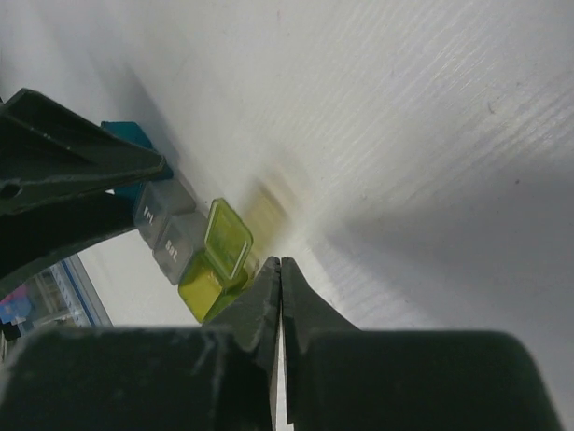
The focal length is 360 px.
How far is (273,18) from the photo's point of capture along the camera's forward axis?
0.160 meters

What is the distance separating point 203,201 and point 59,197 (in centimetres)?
7.6

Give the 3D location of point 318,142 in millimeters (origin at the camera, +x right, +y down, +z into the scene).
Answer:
(14, -32, 158)

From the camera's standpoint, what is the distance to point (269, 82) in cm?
16.9

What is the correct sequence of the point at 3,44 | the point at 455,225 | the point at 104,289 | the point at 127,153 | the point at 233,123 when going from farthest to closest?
the point at 3,44 > the point at 104,289 > the point at 127,153 > the point at 233,123 > the point at 455,225

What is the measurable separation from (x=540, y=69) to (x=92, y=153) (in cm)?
20.5

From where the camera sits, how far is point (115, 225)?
23.2 cm

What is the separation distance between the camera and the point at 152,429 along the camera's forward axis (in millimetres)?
29

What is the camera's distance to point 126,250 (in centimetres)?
30.9

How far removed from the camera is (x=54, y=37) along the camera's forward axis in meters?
0.314

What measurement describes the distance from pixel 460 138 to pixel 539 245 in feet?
0.136

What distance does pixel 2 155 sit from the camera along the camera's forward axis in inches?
7.05

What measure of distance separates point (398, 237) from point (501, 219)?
0.037m

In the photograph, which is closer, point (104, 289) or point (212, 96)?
point (212, 96)

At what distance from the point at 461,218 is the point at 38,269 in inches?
8.81

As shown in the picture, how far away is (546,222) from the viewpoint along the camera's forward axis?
11.0cm

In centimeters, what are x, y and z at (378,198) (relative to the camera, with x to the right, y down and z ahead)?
(3.6, -0.7, 14.5)

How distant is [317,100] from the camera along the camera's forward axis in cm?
15.4

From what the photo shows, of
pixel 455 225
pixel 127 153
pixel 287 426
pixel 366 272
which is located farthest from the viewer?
pixel 127 153

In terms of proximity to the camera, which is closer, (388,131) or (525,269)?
(525,269)

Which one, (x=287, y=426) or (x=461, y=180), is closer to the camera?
(x=287, y=426)

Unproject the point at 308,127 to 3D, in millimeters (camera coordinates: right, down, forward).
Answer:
(9, -39, 160)

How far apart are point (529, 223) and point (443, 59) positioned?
0.195 feet
